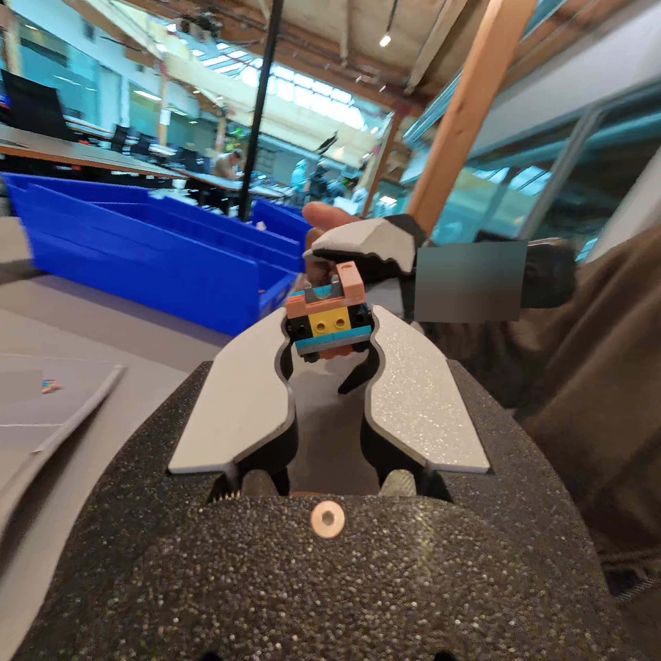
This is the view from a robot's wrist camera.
Could you work out the distance between the table seen at (107, 329) and the small lego build seen at (329, 323)?

0.9 feet

The small lego build seen at (329, 323) closer than 0.2 feet to the lens? Answer yes or no.

no

If I drew a straight line from the spot at pixel (629, 50) to the spot at pixel (46, 130), how long would it be?

15.0 feet

What's the depth to the table seen at (107, 329)?

0.9 feet

